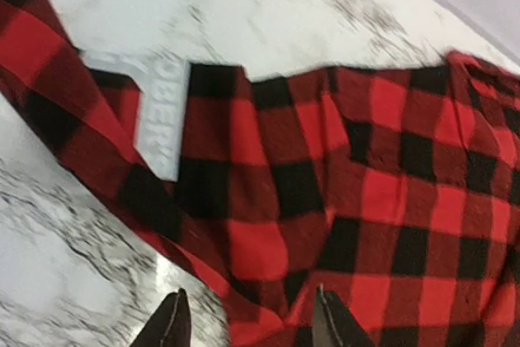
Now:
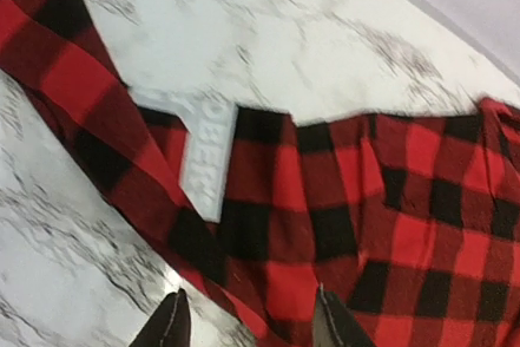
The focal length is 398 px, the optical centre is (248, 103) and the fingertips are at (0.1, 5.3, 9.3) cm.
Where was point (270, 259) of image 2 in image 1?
[231, 217]
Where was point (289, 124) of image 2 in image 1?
[243, 79]
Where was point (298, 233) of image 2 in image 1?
[260, 189]
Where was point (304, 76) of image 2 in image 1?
[260, 32]
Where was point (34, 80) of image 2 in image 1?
out of view
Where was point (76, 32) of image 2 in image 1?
[27, 1]
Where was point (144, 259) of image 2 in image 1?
[103, 223]
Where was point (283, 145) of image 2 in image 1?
[238, 100]
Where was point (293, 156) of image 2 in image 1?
[249, 111]
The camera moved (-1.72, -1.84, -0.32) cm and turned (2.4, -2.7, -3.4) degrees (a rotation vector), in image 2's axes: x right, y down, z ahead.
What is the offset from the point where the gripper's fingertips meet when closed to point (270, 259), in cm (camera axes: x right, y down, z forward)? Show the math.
Same point in image 1: (231, 217)
Lens distortion: small
With the camera's turn undone = (231, 217) rotated by (-2.4, 2.7, 3.4) degrees = (242, 234)
Parallax in x = 242 - 270 = -28 px
Pixels from centre = 242 - 248 = -6 px
Depth = (focal length * move right - pixels from centre * move ahead) / parallax = (398 * (-1.72) - (-6) * (-0.32)) / (-28) = (-684.56 - 1.92) / (-28) = -686.48 / (-28) = 24.5 cm
Right of the camera ≈ 1.5 cm
Down from the camera ≈ 10.1 cm
Offset = (right, down, depth) - fingertips = (1.5, 10.1, 24.5) - (0.1, 5.3, 9.3) = (1.4, 4.8, 15.2) cm
Between the fingers? no
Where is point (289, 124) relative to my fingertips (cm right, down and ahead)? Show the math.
Same point in image 1: (243, 79)
Lens distortion: small
With the camera's turn undone = (243, 79) rotated by (-2.4, 2.7, 3.4) degrees = (263, 96)
Parallax in y = 96 - 124 = -28 px
Pixels from centre = 96 - 103 = -7 px
Depth = (focal length * move down - pixels from centre * move ahead) / parallax = (398 * (-1.84) - (-7) * (-0.32)) / (-28) = (-732.32 - 2.24) / (-28) = -734.56 / (-28) = 26.2 cm
Right of the camera = (x - centre x) * depth / focal length = (289 - 248) * 26.2 / 398 = 2.7 cm
Down from the camera = (y - centre y) * depth / focal length = (124 - 103) * 26.2 / 398 = 1.4 cm
Offset = (right, down, depth) - fingertips = (2.7, 1.4, 26.2) - (0.1, 5.3, 9.3) = (2.6, -3.9, 16.9) cm
Between the fingers? no
